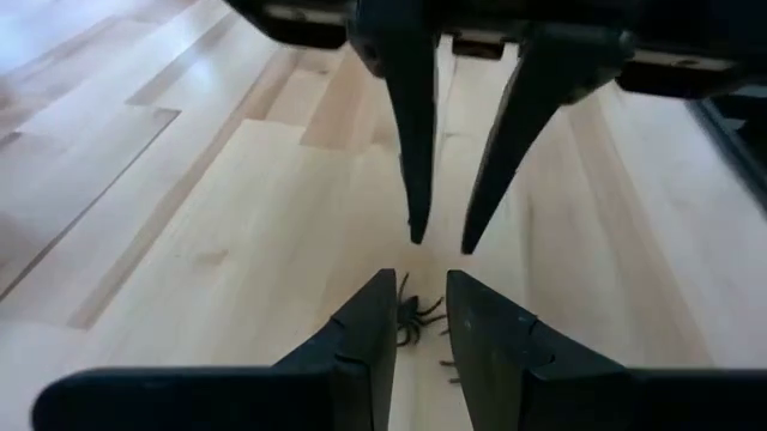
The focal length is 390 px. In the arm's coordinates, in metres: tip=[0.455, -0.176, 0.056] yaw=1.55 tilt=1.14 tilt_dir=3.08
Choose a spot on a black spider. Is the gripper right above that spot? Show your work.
Black spider: at (420, 322)
Where the gripper would land: (399, 372)
Gap right in the picture ≈ 0.010 m
Gap up in the picture ≈ 0.020 m
Picture right, in the arm's axes = (cos(yaw), sin(yaw)) = (cos(1.55), sin(1.55)) = (0.021, 1.000)
Picture up, in the arm's axes = (-sin(yaw), cos(yaw)) = (-1.000, 0.021)
Move = gap right × picture right + gap up × picture up = 0.010 × (0.021, 1.000) + 0.020 × (-1.000, 0.021) = (-0.020, 0.010) m
Goal = tip + move = (0.455, -0.176) + (-0.020, 0.010) = (0.435, -0.166) m
Distance to move = √((-0.020)² + 0.010²) = 0.022 m
Lined up (within 0.02 m)? 0.022 ≥ 0.02, so no
